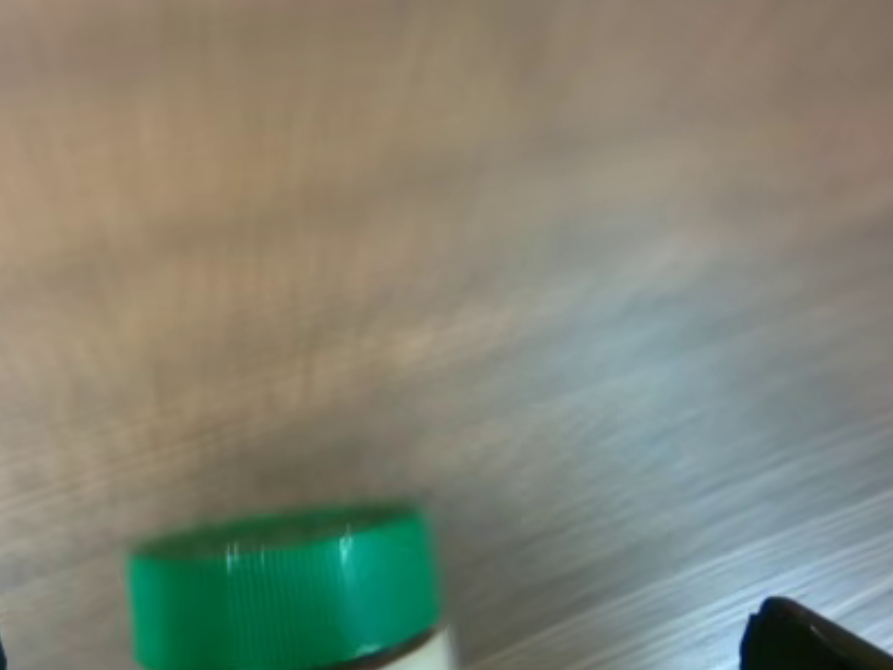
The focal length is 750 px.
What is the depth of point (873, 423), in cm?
25.6
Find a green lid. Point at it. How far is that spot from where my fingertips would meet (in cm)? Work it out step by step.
Where the fingertips would meet: pixel (370, 641), depth ≈ 9.5 cm
Green lid: pixel (278, 595), depth ≈ 13.3 cm
Ahead = object depth − fingertip depth = 13.3 − 9.5 = 3.8 cm
Right of the fingertips ≈ -1.7 cm
Down from the fingertips ≈ 0.5 cm
Total distance = √(ahead² + right² + down²) = √(3.8² + (-1.7)² + 0.5²) = 4.2 cm
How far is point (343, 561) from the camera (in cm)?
13.7
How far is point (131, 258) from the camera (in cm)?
19.6
